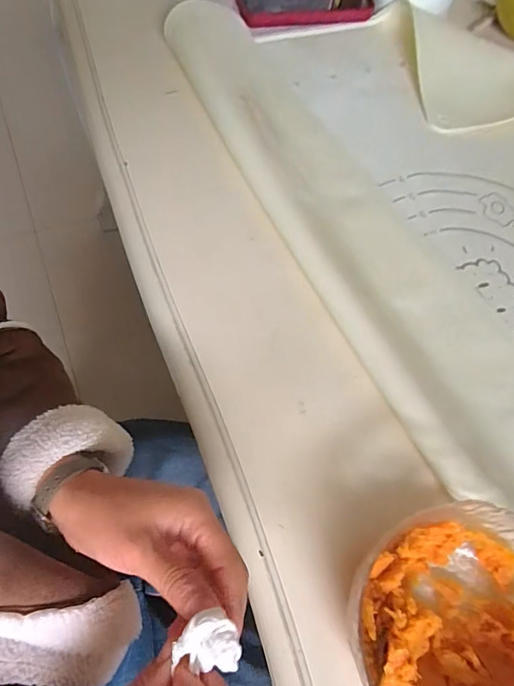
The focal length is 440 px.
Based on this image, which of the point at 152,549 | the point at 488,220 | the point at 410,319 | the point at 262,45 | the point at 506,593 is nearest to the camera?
the point at 152,549

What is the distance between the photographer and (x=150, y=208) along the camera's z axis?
1.540 feet

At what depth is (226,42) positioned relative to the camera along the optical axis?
57.6 cm

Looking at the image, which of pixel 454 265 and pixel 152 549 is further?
pixel 454 265

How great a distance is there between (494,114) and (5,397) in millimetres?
581

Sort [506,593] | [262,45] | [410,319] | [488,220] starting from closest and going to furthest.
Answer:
[506,593] → [410,319] → [488,220] → [262,45]

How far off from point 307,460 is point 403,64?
1.608 feet

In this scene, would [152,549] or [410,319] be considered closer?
[152,549]

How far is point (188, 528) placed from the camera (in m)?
0.230

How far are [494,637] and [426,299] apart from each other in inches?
11.18

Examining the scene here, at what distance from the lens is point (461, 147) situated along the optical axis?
1.799 ft

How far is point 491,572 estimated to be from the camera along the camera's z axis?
316mm

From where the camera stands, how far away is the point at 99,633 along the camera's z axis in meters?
0.233

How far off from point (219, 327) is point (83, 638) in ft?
0.872

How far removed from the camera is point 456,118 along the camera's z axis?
0.569m

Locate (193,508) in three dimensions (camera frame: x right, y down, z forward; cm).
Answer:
(-3.7, 9.6, 23.6)

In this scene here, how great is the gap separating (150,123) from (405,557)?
499mm

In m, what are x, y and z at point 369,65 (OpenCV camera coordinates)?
(0.120, -0.302, 0.597)

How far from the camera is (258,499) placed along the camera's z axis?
13.02 inches

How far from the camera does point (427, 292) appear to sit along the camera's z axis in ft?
1.485

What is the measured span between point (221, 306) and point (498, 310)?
0.850 feet

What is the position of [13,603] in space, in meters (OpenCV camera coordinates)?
(-0.133, 0.143, 0.206)

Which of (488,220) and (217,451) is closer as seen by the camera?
(217,451)
